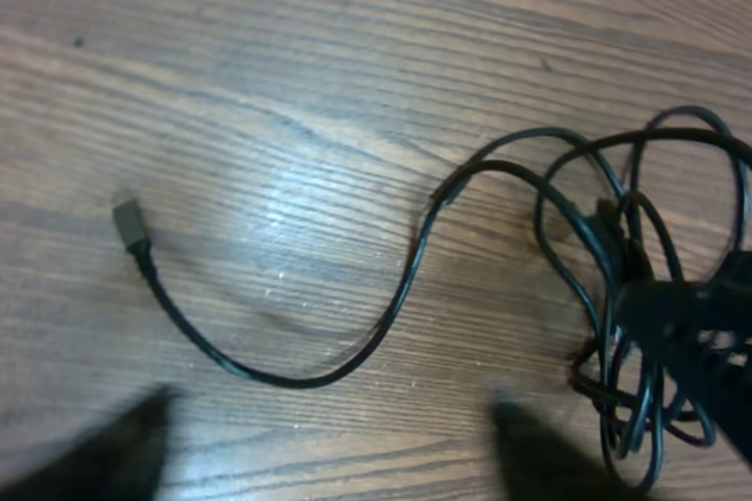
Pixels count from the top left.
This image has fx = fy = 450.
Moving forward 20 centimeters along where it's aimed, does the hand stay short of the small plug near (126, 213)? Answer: Nope
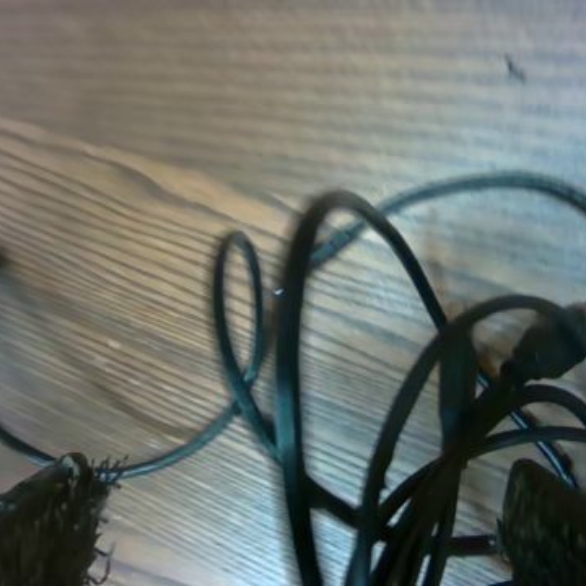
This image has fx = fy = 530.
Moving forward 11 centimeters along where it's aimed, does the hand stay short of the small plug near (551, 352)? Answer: Nope
